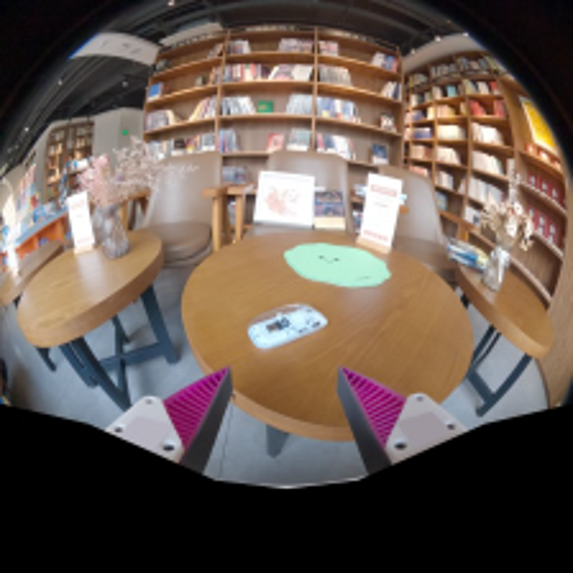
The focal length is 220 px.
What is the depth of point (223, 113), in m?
1.541
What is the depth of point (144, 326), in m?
0.993
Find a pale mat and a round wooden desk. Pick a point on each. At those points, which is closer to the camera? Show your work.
Pale mat: at (338, 267), depth ≈ 49.4 cm
Round wooden desk: at (384, 321), depth ≈ 34.2 cm
Comparison: 34.2 < 49.4
Answer: round wooden desk
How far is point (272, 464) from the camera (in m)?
0.523
